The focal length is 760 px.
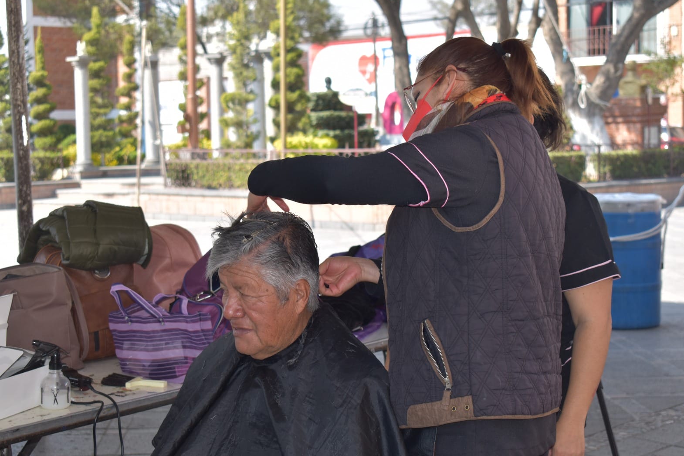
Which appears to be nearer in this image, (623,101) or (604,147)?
(604,147)

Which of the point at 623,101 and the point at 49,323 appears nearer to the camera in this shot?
the point at 49,323

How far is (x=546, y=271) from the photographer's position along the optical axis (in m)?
1.53

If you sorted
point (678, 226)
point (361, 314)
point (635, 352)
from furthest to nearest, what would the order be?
1. point (678, 226)
2. point (635, 352)
3. point (361, 314)

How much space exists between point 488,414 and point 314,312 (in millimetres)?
729

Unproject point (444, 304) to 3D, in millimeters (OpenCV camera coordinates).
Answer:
(200, 150, 1476)

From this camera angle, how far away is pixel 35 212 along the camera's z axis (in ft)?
49.8

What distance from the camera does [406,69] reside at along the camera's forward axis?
40.2 ft

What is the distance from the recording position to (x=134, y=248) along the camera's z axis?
2941mm

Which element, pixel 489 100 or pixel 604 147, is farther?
pixel 604 147

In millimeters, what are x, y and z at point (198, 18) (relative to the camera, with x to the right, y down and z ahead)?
(-5230, -7666, 27591)

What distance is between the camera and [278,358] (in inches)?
79.4

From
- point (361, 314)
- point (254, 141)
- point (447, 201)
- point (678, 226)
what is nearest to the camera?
point (447, 201)

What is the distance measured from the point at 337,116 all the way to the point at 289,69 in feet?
8.52

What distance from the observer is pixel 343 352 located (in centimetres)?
198

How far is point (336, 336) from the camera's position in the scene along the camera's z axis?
202cm

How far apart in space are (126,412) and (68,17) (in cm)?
2692

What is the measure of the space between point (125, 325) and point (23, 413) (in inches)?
18.8

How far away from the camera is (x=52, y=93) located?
3002 centimetres

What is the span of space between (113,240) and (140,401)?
757mm

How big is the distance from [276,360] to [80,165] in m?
22.0

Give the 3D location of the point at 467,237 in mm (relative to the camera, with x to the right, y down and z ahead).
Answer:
(242, 18, 1456)

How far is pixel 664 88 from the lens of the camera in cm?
2758
